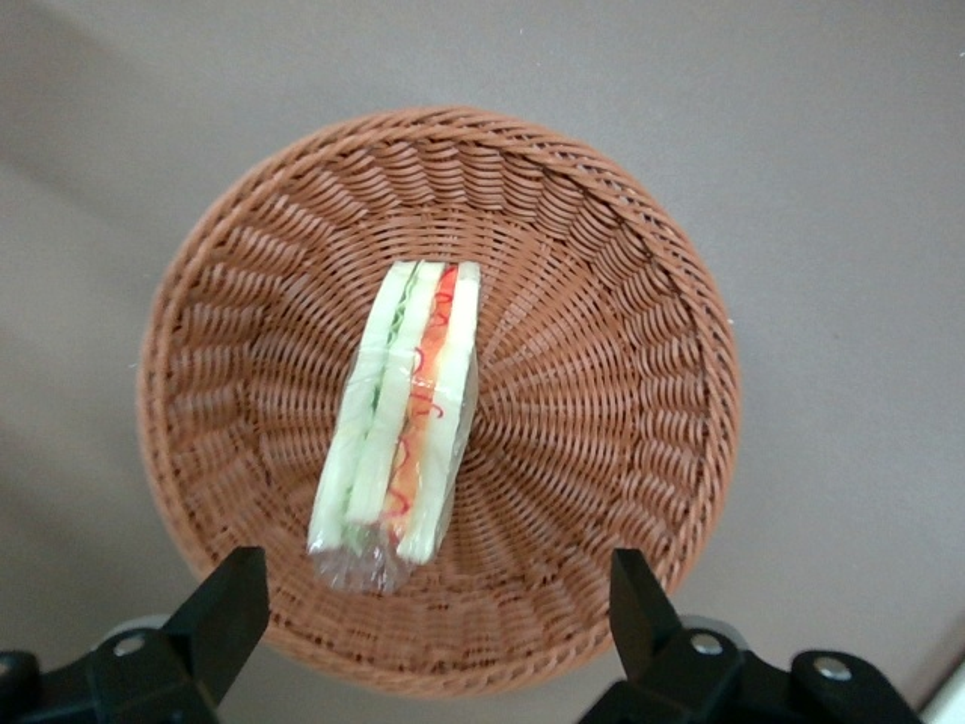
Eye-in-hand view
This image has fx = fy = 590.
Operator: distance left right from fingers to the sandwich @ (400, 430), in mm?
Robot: 22 millimeters left.
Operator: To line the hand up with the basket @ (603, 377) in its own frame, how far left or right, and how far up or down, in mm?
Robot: 77 millimeters right, then 21 millimeters up.
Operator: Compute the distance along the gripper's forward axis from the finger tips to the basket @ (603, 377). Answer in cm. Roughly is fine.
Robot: 16 centimeters.
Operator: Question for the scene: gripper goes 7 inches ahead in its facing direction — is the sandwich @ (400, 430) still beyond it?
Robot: Nope.
